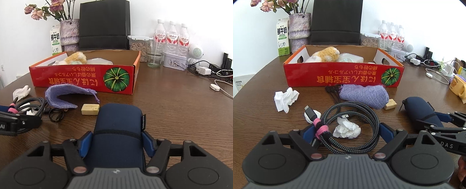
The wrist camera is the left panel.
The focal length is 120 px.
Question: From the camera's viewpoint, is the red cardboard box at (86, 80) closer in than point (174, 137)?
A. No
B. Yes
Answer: A.

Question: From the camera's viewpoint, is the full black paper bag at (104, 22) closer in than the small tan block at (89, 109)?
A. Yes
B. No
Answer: B.

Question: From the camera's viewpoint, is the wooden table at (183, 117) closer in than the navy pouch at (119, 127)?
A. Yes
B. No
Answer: B.

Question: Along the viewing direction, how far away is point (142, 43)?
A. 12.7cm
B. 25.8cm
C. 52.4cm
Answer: C.

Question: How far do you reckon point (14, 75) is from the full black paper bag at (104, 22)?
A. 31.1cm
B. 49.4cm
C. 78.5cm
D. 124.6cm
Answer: D.

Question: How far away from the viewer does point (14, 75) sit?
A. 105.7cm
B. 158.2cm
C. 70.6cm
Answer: A.

